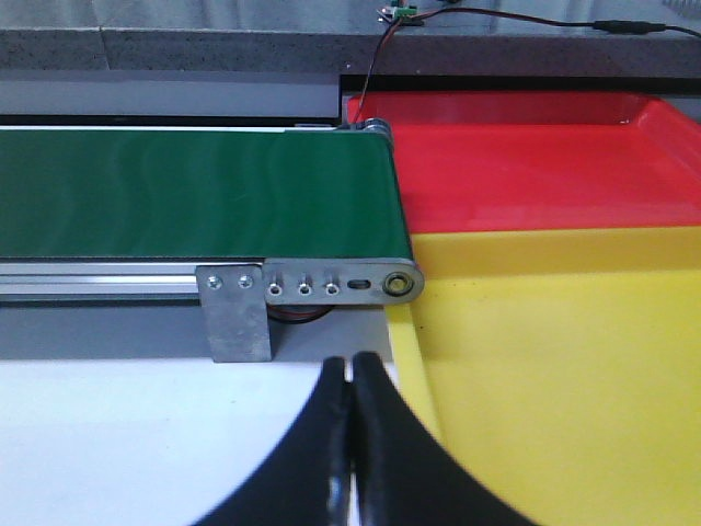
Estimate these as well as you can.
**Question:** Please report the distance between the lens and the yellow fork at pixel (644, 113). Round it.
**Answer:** can't see any yellow fork

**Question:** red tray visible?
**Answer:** yes

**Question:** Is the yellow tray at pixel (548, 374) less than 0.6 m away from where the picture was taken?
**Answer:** yes

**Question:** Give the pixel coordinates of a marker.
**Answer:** marker not found

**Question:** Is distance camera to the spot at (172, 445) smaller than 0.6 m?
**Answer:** yes

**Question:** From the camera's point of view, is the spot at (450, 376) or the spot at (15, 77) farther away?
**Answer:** the spot at (15, 77)

